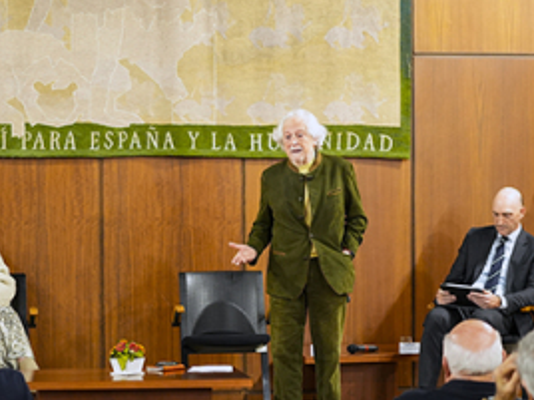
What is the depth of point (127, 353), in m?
5.66
